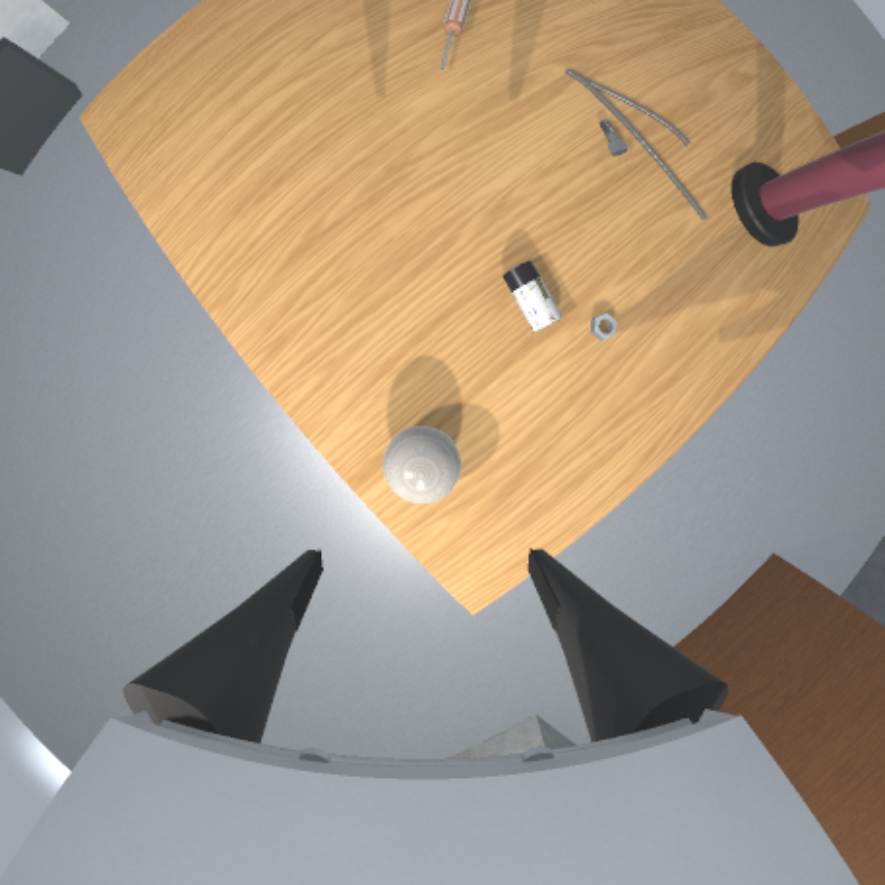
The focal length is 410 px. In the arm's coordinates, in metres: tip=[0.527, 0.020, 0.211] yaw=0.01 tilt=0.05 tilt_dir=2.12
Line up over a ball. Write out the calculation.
Ball: pixel (421, 465)
Going straight down, the gripper lands at: (429, 465)
Offset right in the image ≈ -0.006 m
Offset up in the image ≈ 0.000 m
Image right, in the arm's axes = (cos(yaw), sin(yaw)) = (cos(0.01), sin(0.01)) = (1.000, 0.010)
Image up, in the arm's axes = (-sin(yaw), cos(yaw)) = (-0.010, 1.000)
Move = offset right × image right + offset up × image up = -0.006 × (1.000, 0.010) + 0.000 × (-0.010, 1.000) = (-0.006, 0.000) m
Goal = tip + move = (0.527, 0.020) + (-0.006, 0.000) = (0.521, 0.020) m
Length of the move = √((-0.006)² + 0.000²) = 0.006 m
Lined up before the move (within 0.02 m)? 0.006 < 0.02, so yes
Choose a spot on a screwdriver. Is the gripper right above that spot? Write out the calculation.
Screwdriver: pixel (456, 16)
Going straight down, the gripper lands at: (429, 465)
Offset right in the image ≈ 0.024 m
Offset up in the image ≈ 0.407 m
Image right, in the arm's axes = (cos(yaw), sin(yaw)) = (cos(0.01), sin(0.01)) = (1.000, 0.010)
Image up, in the arm's axes = (-sin(yaw), cos(yaw)) = (-0.010, 1.000)
Move = offset right × image right + offset up × image up = 0.024 × (1.000, 0.010) + 0.407 × (-0.010, 1.000) = (0.020, 0.407) m
Goal = tip + move = (0.527, 0.020) + (0.020, 0.407) = (0.547, 0.427) m
Length of the move = √(0.020² + 0.407²) = 0.407 m
Lined up (within 0.02 m)? 0.407 ≥ 0.02, so no
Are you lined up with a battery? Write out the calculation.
Battery: pixel (531, 295)
Going straight down, the gripper lands at: (429, 465)
Offset right in the image ≈ 0.074 m
Offset up in the image ≈ 0.119 m
Image right, in the arm's axes = (cos(yaw), sin(yaw)) = (cos(0.01), sin(0.01)) = (1.000, 0.010)
Image up, in the arm's axes = (-sin(yaw), cos(yaw)) = (-0.010, 1.000)
Move = offset right × image right + offset up × image up = 0.074 × (1.000, 0.010) + 0.119 × (-0.010, 1.000) = (0.073, 0.120) m
Goal = tip + move = (0.527, 0.020) + (0.073, 0.120) = (0.600, 0.140) m
Length of the move = √(0.073² + 0.120²) = 0.140 m
Lined up (within 0.02 m)? 0.140 ≥ 0.02, so no
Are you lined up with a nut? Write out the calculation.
Nut: pixel (609, 322)
Going straight down, the gripper lands at: (429, 465)
Offset right in the image ≈ 0.145 m
Offset up in the image ≈ 0.105 m
Image right, in the arm's axes = (cos(yaw), sin(yaw)) = (cos(0.01), sin(0.01)) = (1.000, 0.010)
Image up, in the arm's axes = (-sin(yaw), cos(yaw)) = (-0.010, 1.000)
Move = offset right × image right + offset up × image up = 0.145 × (1.000, 0.010) + 0.105 × (-0.010, 1.000) = (0.144, 0.106) m
Goal = tip + move = (0.527, 0.020) + (0.144, 0.106) = (0.671, 0.126) m
Length of the move = √(0.144² + 0.106²) = 0.179 m
Lined up (within 0.02 m)? 0.179 ≥ 0.02, so no
